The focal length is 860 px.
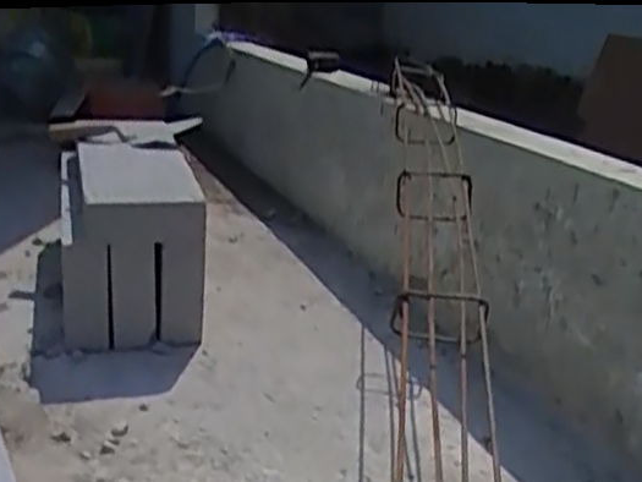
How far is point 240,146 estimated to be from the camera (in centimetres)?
257.0

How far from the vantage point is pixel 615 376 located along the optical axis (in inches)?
46.59

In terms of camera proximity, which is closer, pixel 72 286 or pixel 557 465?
pixel 557 465

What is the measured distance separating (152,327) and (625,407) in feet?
2.618

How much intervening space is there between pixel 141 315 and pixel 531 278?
666 mm

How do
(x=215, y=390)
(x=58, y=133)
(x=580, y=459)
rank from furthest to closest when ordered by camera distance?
1. (x=58, y=133)
2. (x=215, y=390)
3. (x=580, y=459)

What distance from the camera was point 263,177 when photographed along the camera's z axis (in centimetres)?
246.6

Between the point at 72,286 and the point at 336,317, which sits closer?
the point at 72,286

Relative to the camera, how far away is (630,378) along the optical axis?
115.1 centimetres

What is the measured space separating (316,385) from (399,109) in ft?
1.919

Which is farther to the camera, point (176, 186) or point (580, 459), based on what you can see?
point (176, 186)

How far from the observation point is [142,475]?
3.914 feet

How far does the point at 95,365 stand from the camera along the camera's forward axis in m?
1.493

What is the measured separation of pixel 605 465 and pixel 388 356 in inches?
17.35

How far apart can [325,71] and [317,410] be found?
0.992 metres

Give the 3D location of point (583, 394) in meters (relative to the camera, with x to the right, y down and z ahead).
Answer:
(0.386, 0.225, 1.249)

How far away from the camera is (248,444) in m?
1.265

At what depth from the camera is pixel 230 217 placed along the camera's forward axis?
7.147 feet

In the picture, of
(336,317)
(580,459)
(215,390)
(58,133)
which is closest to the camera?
(580,459)

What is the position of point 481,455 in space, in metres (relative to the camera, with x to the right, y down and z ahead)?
(0.228, 0.306, 1.219)

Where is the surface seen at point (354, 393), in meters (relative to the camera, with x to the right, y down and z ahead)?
(0.054, 0.249, 1.409)

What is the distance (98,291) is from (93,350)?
102 millimetres

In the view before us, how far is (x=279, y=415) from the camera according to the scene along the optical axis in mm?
1358
